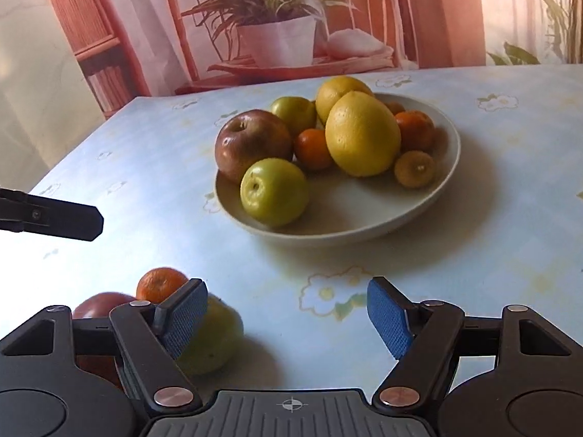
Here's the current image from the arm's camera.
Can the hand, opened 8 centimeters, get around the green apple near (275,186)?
Yes.
